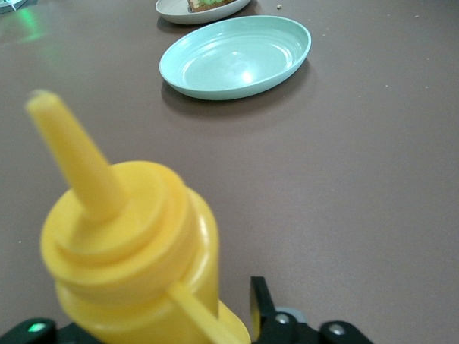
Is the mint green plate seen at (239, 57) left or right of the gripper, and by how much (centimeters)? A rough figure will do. The left/right displacement of the mint green plate seen at (239, 57) relative to the tool tip is 4 centimeters right.
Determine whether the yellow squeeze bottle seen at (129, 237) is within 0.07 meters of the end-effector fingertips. No
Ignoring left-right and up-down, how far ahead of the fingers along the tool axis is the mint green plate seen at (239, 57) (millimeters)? Moving straight along its axis, the tool tip reaches the level of the mint green plate seen at (239, 57) after 266 millimeters.
